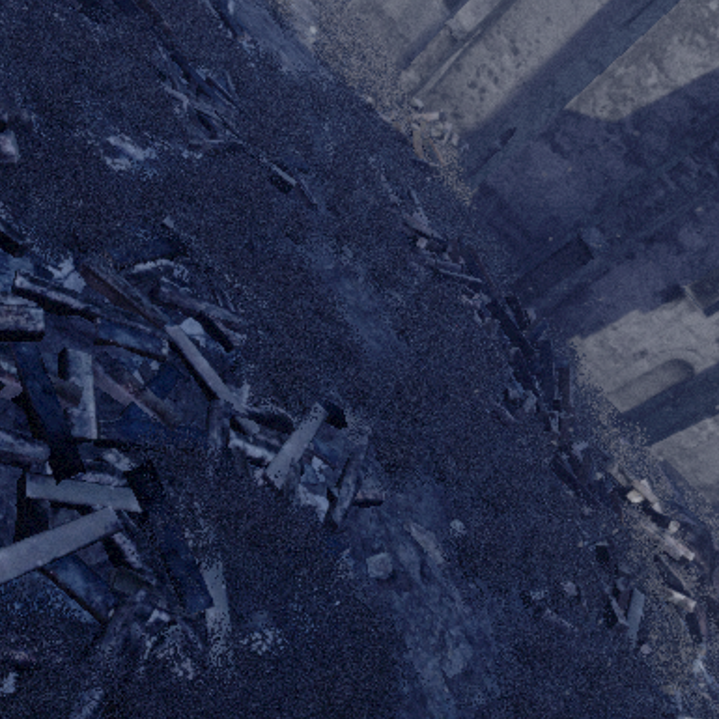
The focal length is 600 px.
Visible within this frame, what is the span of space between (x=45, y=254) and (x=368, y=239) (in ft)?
19.7

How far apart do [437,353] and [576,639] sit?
172 inches

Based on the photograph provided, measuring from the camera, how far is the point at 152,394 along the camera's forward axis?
4962mm

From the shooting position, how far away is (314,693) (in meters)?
4.13

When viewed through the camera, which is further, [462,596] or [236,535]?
[462,596]

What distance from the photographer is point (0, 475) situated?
373cm

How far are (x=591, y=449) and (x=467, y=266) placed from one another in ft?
14.3

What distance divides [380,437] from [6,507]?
15.0 feet

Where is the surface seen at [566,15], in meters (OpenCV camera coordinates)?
(5.33, -9.00, 18.01)

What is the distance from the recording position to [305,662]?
4438 mm

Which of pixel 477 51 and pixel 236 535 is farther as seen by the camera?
pixel 477 51

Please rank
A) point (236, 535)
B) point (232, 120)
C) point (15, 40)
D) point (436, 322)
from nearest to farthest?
point (236, 535), point (15, 40), point (232, 120), point (436, 322)

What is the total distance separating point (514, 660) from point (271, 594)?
10.3 feet

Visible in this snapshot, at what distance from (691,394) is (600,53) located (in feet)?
27.5

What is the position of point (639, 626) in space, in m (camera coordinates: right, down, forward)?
(4.26, 4.16, 9.44)

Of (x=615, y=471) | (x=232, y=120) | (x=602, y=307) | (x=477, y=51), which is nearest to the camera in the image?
(x=232, y=120)

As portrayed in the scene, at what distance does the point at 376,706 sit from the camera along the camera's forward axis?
15.1 feet

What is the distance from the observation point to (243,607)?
13.6 ft

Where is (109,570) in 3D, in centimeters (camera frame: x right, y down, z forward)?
(-177, 149, 390)

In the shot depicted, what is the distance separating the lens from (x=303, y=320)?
22.2 ft

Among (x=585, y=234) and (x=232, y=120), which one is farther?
(x=585, y=234)

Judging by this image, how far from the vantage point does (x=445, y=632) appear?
20.4 ft

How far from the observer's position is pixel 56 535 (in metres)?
3.62
